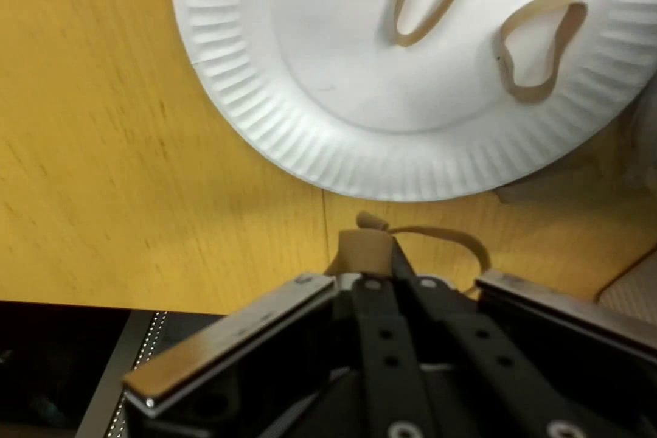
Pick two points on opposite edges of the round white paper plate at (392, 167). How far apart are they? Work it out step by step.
Physical size ≈ 21.3 cm
Edge pixels: (212, 100), (631, 100)
Size in pixels = 631 − 212 = 419 px
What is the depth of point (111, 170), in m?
0.325
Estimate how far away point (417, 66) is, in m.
0.233
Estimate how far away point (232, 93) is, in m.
0.251
